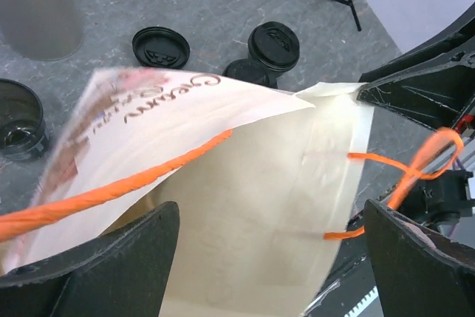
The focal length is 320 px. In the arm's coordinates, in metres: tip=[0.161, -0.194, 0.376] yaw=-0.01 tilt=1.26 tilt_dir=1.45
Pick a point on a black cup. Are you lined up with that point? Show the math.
Black cup: at (272, 41)
Spot straight below the gripper: (187, 262)
Error right in the image ≈ 0.094 m
Error up in the image ≈ 0.344 m
Image right, in the arm's axes = (cos(yaw), sin(yaw)) = (cos(-0.01), sin(-0.01)) = (1.000, -0.010)
Image up, in the arm's axes = (-sin(yaw), cos(yaw)) = (0.010, 1.000)
Move = error right × image right + error up × image up = 0.094 × (1.000, -0.010) + 0.344 × (0.010, 1.000) = (0.097, 0.343) m
New position = tip + move = (0.161, -0.194) + (0.097, 0.343) = (0.258, 0.149) m
Distance to move = √(0.097² + 0.343²) = 0.356 m
Lined up (within 0.02 m)? 0.356 ≥ 0.02, so no
